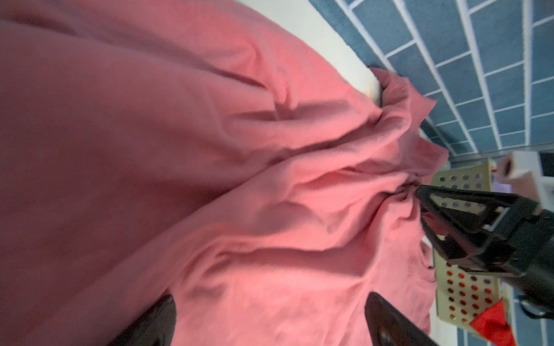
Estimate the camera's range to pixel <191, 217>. 10.3 cm
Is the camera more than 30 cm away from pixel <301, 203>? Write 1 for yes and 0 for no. 0
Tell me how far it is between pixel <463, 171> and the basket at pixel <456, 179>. 1.7 cm
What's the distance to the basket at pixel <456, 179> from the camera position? 36.8 cm
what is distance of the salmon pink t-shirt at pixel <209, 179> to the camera 11.4 cm
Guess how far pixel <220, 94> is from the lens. 12.2 cm
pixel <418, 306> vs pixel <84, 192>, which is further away pixel <418, 306>
